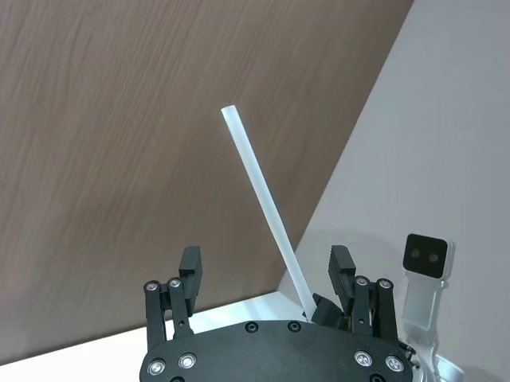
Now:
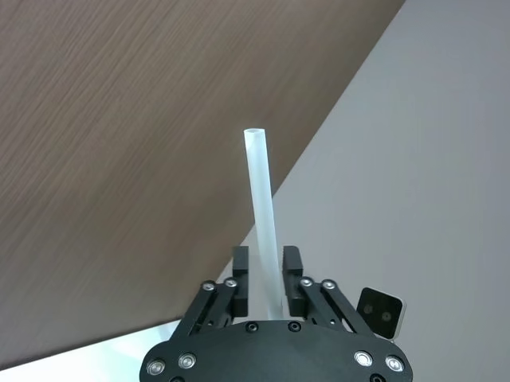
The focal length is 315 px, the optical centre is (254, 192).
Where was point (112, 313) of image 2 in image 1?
[201, 291]
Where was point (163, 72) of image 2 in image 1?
[195, 79]
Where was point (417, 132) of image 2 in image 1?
[478, 70]
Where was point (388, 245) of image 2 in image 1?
[461, 197]
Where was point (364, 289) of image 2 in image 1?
[409, 235]
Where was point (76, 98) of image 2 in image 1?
[132, 117]
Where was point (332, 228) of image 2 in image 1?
[397, 189]
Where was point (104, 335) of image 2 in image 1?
[199, 310]
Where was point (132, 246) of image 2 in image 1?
[204, 231]
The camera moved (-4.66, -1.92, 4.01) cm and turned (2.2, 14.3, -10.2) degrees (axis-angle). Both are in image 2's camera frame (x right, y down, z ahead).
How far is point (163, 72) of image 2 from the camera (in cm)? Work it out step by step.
Same point in image 1: (195, 79)
Lens distortion: small
Corrected for the turn = (195, 79) rotated by (-2.2, -14.3, 10.2) degrees = (132, 68)
Shift in x = 132 − 163 = -31 px
Pixels from centre = 132 − 254 = -122 px
Depth = (focal length × move right − pixels from centre × move ahead) / shift = (315 × (-4.66) − (-122) × 4.01) / (-31) = (-1467.9 − (-489.22)) / (-31) = -978.68 / (-31) = 31.6 cm
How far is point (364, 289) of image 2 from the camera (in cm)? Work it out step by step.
Same point in image 1: (409, 235)
Lens distortion: small
Corrected for the turn = (409, 235) rotated by (-2.2, -14.3, 10.2) degrees = (311, 262)
Shift in x = 311 − 364 = -53 px
Pixels from centre = 311 − 254 = 57 px
Depth = (focal length × move right − pixels from centre × move ahead) / shift = (315 × (-4.66) − 57 × 4.01) / (-53) = (-1467.9 − 228.57) / (-53) = -1696.47 / (-53) = 32.0 cm
